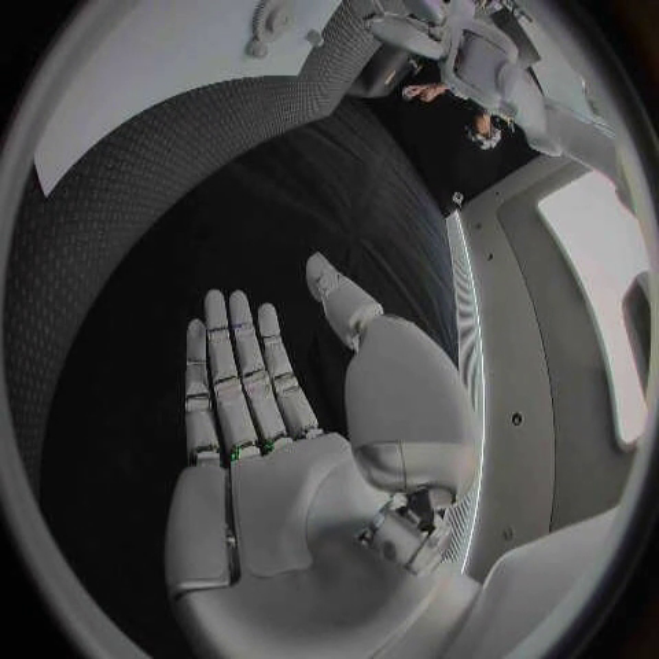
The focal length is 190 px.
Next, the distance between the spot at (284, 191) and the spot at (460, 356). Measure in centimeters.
That's roughly 176 cm.
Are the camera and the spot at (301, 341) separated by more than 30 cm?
Yes
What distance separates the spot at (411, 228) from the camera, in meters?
It's 1.36 m away.
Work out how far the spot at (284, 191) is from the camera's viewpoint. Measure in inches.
Maybe 28 in.
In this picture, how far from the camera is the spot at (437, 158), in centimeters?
Maybe 174 cm.
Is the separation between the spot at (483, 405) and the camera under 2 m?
Yes
